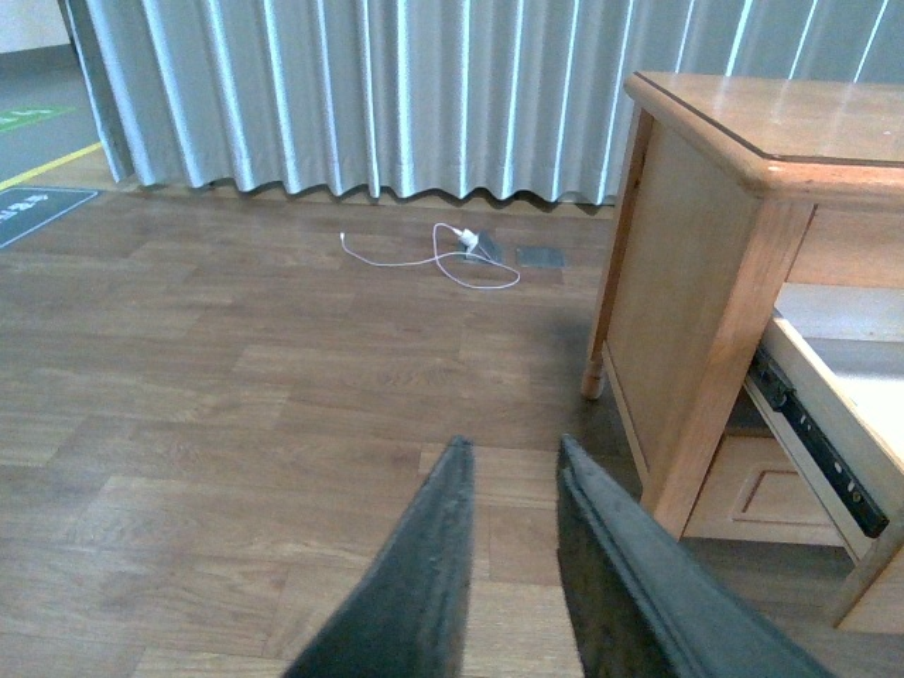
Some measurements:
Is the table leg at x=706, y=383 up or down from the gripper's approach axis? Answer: The gripper should go down.
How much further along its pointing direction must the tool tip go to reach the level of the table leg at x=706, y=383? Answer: About 12.7in, forward only.
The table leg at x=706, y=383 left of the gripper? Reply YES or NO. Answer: NO
